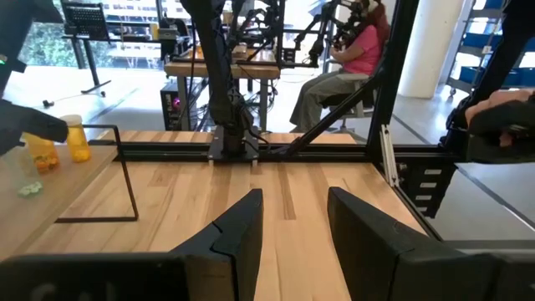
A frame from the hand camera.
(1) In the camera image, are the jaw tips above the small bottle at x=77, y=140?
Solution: No.
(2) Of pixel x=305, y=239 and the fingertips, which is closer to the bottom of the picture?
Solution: Pixel x=305, y=239.
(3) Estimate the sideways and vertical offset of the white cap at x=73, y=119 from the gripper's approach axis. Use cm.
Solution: Left by 27.1 cm, then down by 2.4 cm.
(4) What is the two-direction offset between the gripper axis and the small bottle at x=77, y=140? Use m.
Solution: Left by 0.271 m, then down by 0.053 m.
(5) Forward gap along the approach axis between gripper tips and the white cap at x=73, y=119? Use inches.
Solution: Around 9.8 in.
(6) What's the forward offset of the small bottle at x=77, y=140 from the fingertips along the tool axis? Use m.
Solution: Around 0.248 m.
